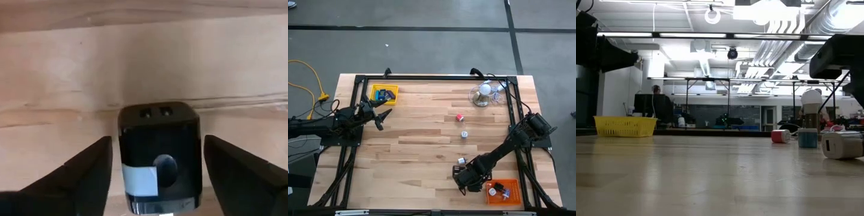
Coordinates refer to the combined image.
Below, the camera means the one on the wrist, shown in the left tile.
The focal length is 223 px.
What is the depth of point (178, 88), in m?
0.111
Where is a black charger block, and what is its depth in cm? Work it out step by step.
Position in the image: (159, 156)
Edges: (122, 161), (201, 155)
Span in the image = sqrt((201 - 122)**2 + (161 - 155)**2) = 79 px
Real span ~ 3.1 cm
Distance from the camera = focal length * real span / span in the image = 223 * 3.1 / 79 = 8.8 cm
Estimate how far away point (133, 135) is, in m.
0.085
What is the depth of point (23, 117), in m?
0.110
